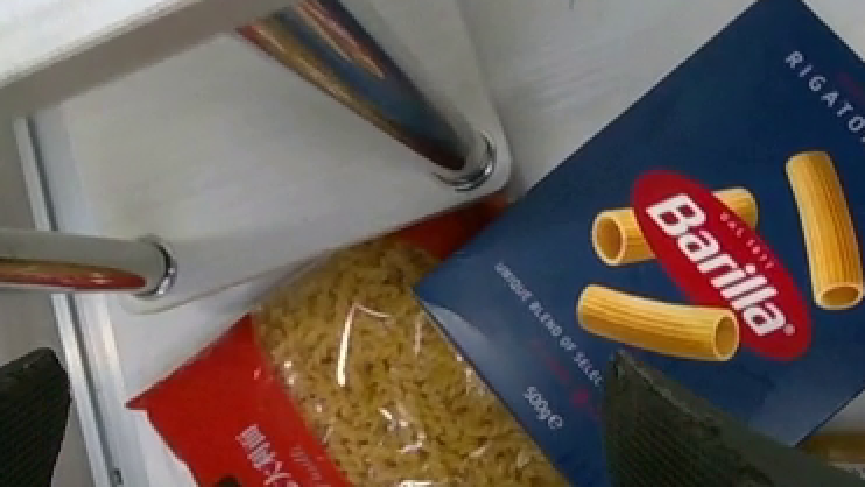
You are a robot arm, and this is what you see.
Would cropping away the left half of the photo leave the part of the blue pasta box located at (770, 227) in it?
yes

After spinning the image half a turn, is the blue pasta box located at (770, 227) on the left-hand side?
yes

